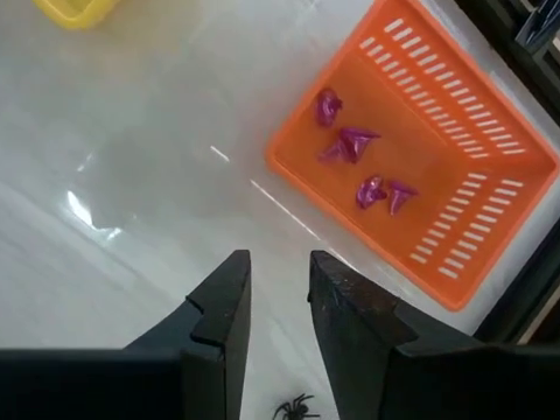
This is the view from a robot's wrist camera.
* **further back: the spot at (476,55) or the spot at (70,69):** The spot at (476,55).
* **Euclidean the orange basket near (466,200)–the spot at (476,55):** 104mm.
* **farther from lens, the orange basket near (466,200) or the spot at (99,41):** The orange basket near (466,200).
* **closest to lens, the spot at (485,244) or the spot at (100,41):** The spot at (100,41).
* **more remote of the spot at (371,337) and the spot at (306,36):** The spot at (306,36).
